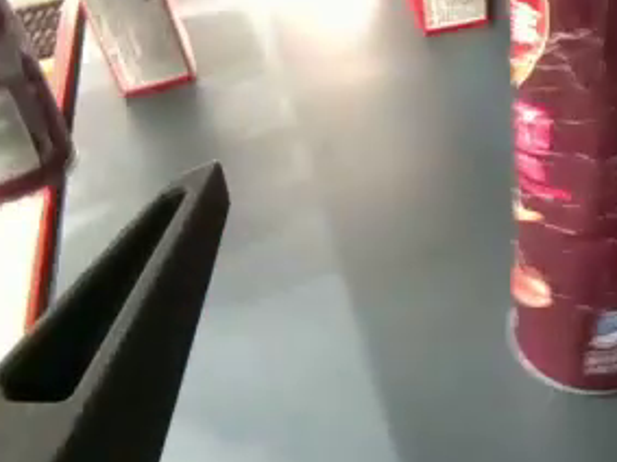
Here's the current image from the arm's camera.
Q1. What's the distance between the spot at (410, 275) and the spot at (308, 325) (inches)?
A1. 2.2 in

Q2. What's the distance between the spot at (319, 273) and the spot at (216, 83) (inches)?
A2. 8.0 in

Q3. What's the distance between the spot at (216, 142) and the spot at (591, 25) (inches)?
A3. 12.8 in

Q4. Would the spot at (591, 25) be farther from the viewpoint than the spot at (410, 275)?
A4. No

